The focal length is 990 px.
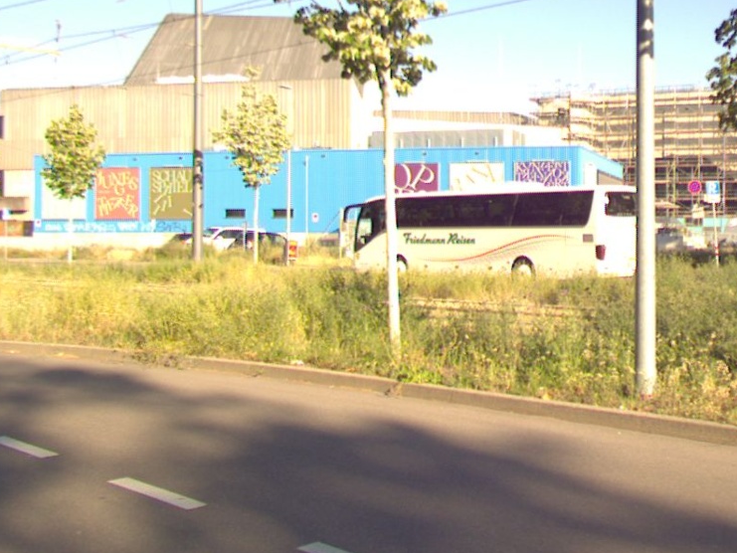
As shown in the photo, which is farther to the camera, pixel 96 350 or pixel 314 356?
pixel 96 350

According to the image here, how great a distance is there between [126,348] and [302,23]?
4489 mm

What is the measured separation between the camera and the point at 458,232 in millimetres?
34725

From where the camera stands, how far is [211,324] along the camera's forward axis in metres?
11.9

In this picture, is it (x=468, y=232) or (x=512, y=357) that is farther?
(x=468, y=232)

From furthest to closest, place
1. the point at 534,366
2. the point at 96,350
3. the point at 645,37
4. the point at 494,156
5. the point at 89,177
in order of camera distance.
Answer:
1. the point at 494,156
2. the point at 89,177
3. the point at 96,350
4. the point at 534,366
5. the point at 645,37

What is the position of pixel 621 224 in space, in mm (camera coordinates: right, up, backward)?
(8019, 1592, -30706)

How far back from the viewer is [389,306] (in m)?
12.3

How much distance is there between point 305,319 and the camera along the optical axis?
1269 centimetres

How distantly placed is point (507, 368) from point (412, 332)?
3.96 ft

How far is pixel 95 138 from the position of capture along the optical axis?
131ft

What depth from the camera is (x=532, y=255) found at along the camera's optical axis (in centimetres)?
3214

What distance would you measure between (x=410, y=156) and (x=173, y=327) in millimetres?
68320

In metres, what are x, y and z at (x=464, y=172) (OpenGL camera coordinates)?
(7.66, 7.96, -77.86)

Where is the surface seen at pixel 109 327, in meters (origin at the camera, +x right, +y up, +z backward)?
(-3.46, -0.66, -14.54)

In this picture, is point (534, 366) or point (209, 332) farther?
point (209, 332)

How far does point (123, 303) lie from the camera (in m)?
14.8

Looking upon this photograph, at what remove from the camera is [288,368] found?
10.2 m

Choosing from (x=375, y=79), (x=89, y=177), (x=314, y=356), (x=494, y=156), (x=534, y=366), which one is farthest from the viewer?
(x=494, y=156)

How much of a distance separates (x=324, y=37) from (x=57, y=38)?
21.8 meters

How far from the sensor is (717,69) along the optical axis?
30.5m

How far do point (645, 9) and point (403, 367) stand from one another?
4.14 metres

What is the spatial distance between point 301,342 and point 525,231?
21.4m
